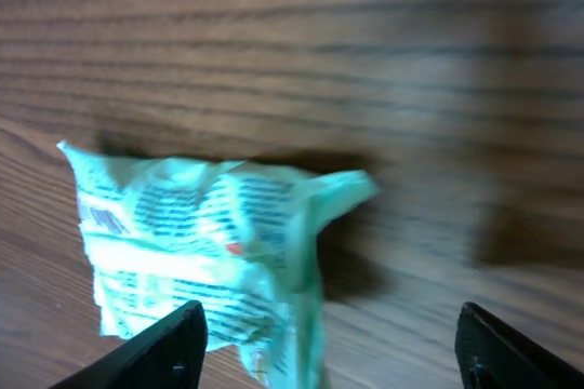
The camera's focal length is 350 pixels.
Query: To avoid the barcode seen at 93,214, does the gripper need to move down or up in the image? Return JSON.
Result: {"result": "down"}
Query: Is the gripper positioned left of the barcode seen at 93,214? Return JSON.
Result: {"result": false}
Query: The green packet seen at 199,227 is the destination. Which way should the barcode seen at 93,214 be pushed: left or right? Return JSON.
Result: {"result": "right"}
